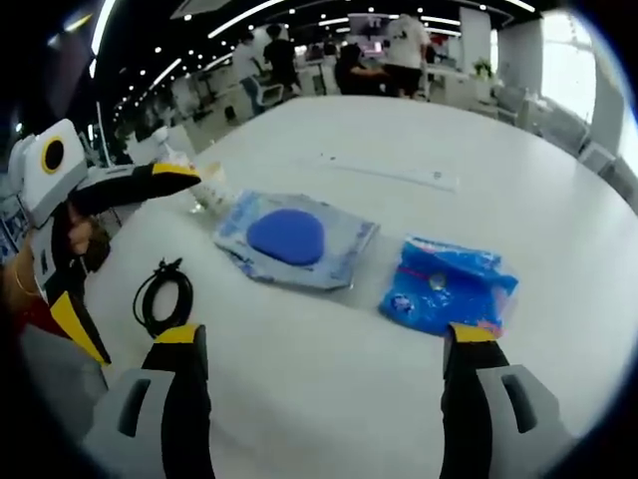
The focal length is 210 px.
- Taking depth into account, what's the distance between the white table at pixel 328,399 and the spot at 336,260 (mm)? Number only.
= 140
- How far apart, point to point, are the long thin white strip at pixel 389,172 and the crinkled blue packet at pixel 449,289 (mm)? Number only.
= 229
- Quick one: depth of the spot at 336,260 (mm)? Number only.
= 223
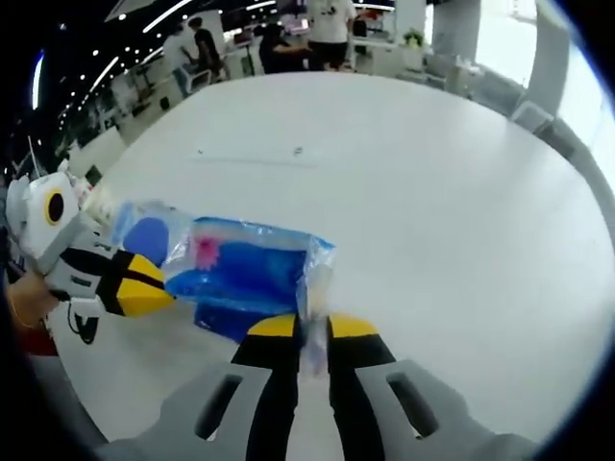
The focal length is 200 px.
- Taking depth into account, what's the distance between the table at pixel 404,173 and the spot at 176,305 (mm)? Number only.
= 326
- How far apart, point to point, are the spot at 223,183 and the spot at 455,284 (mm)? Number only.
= 315
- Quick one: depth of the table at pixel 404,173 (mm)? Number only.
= 254
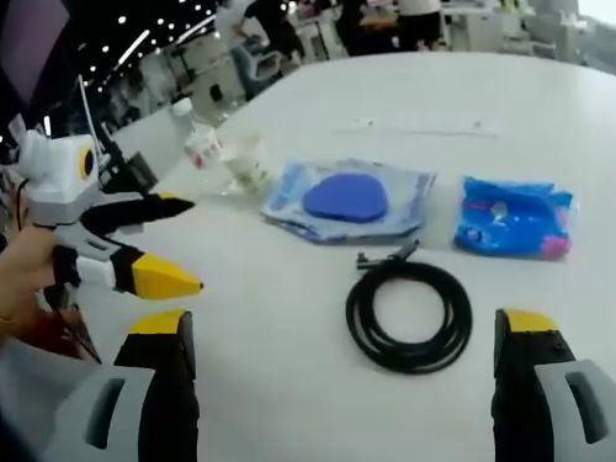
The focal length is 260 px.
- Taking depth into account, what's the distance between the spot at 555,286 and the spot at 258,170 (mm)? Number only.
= 387
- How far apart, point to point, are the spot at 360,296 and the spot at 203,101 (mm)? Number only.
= 5259
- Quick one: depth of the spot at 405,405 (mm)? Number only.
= 158
